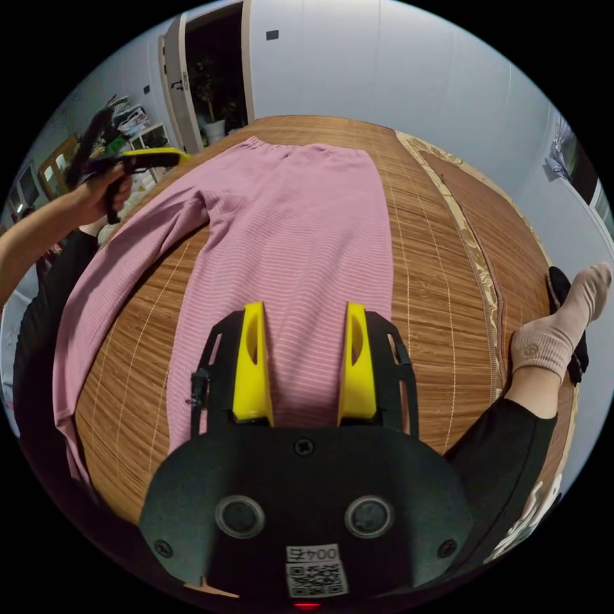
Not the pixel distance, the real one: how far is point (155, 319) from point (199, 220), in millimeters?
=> It comes to 174 millimeters.
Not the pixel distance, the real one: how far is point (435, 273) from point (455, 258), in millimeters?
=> It comes to 76 millimeters.
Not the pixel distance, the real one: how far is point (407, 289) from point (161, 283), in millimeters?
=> It comes to 338 millimeters.
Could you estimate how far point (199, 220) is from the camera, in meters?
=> 0.246 meters, roughly.
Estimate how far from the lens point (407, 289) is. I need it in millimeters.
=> Roughly 204 millimeters.
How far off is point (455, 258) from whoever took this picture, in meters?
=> 0.232 meters.
